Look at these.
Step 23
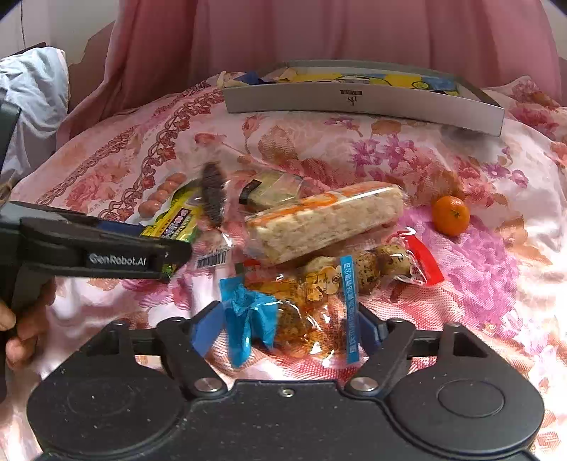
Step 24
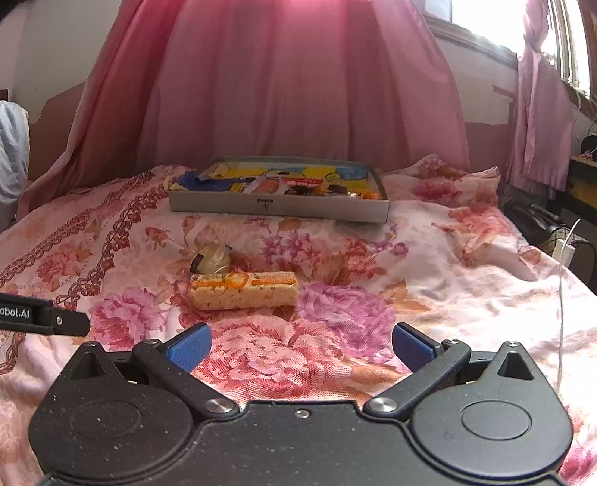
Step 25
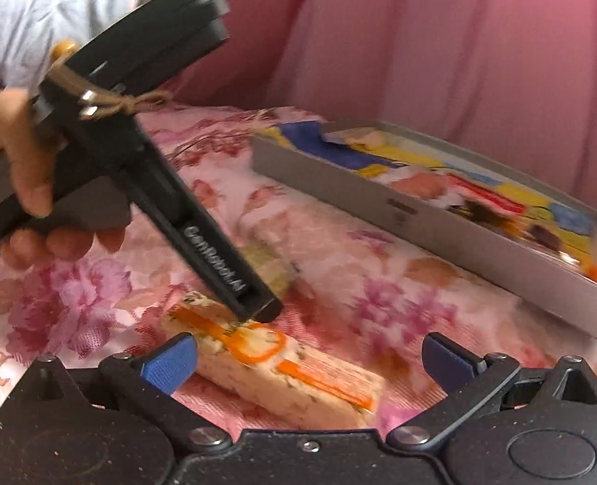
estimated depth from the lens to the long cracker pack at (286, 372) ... 16.5cm.
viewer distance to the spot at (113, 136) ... 11.3cm.
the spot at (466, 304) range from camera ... 19.8cm.
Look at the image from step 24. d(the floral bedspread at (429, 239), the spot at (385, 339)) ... 17.6cm.
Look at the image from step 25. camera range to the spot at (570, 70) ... 35.5cm.
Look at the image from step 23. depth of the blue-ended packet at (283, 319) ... 13.4cm.
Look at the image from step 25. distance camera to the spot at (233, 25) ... 56.0cm.
